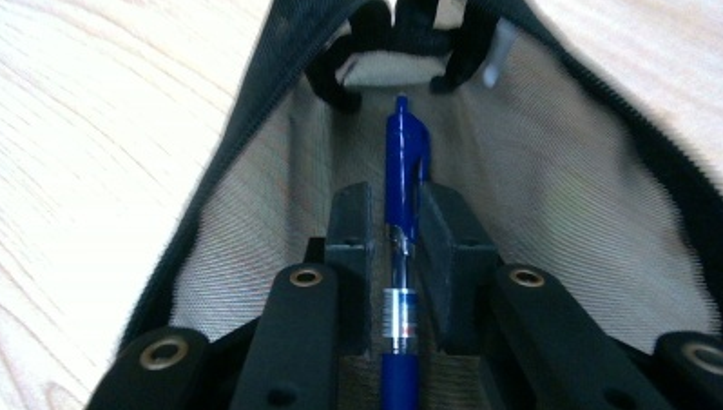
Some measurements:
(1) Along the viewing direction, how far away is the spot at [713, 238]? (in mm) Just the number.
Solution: 138
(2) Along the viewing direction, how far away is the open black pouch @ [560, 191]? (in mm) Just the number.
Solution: 147
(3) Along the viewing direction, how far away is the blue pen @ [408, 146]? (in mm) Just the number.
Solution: 132
